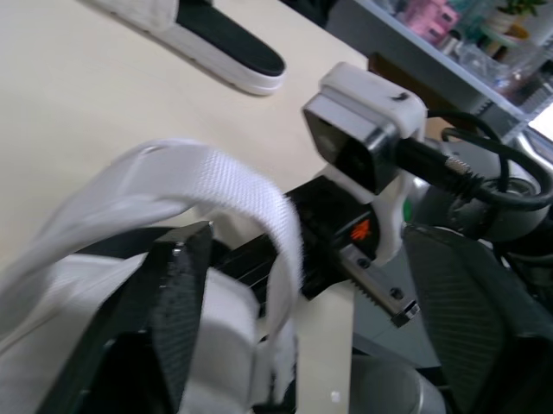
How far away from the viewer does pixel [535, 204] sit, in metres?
I'd say 0.126 m.
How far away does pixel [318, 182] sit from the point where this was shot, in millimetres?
181 mm from the camera.
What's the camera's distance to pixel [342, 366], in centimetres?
Close to 20.9 cm.
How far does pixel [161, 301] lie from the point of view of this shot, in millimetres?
That's 63 mm.
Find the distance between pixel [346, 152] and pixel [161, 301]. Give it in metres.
It comes to 0.099 m.
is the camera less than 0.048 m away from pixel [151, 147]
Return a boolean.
False
